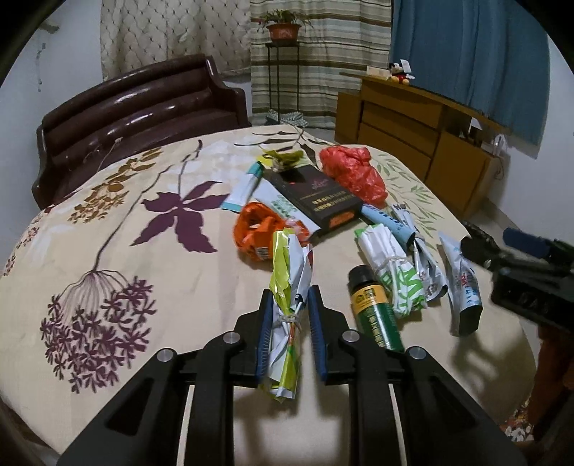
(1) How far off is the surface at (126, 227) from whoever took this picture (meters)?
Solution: The surface at (126, 227) sits about 0.204 meters away.
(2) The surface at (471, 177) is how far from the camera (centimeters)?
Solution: Around 86.6 centimeters.
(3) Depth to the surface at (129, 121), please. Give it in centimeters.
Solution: The camera is 129.9 centimeters from the surface at (129, 121).
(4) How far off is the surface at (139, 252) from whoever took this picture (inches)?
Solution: Depth: 7.0 inches.
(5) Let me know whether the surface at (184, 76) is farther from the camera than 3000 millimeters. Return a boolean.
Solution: false
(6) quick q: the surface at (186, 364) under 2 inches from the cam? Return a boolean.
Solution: false
